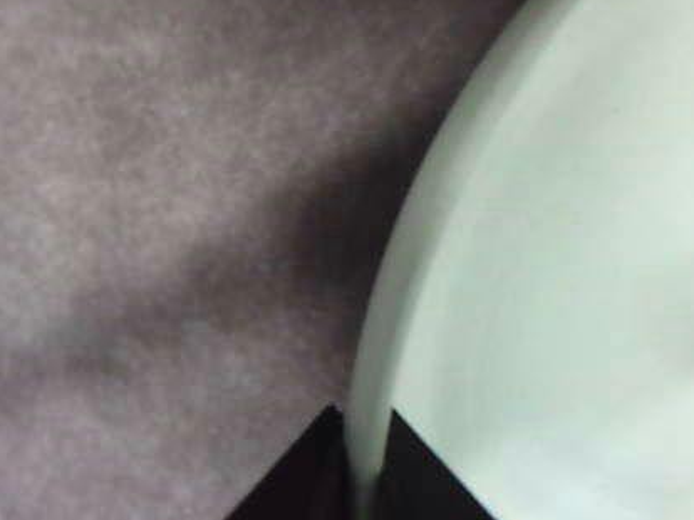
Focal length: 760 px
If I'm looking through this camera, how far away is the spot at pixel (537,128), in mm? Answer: ~129 millimeters
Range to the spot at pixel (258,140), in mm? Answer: ~137 millimeters
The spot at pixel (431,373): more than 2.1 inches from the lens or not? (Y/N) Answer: Y
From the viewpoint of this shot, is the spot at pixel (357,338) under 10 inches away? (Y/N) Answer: Y
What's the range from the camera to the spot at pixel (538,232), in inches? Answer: ~5.5 inches
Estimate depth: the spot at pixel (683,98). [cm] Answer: ~14.2 centimeters
